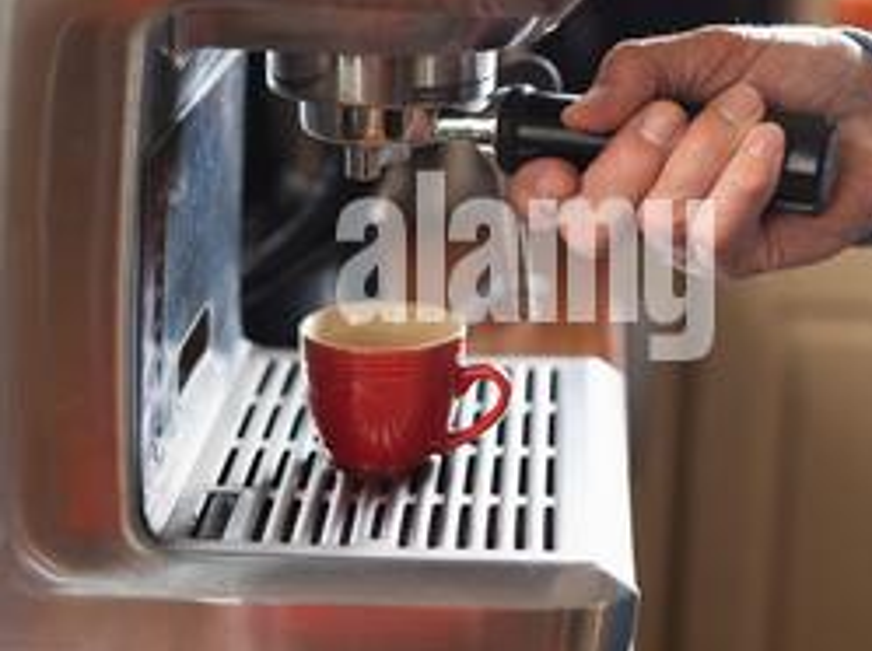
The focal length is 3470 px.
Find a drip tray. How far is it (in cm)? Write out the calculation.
Pixel: (411, 512)
Endpoints: (183, 488), (600, 453)
Size in pixels = sqrt((600 - 183)^2 + (488 - 453)^2) = 418 px
Real size ≈ 17.1 cm
Distance = focal length * real size / size in pixels = 3470 * 17.1 / 418 = 142.0 cm
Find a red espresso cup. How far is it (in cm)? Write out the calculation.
Pixel: (390, 383)
Endpoints: (302, 355), (502, 414)
Size in pixels = sqrt((502 - 302)^2 + (414 - 355)^2) = 209 px
Real size ≈ 8.6 cm
Distance = focal length * real size / size in pixels = 3470 * 8.6 / 209 = 142.8 cm
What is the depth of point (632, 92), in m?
1.42
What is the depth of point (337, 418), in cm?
142.7
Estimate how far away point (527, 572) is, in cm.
133.2
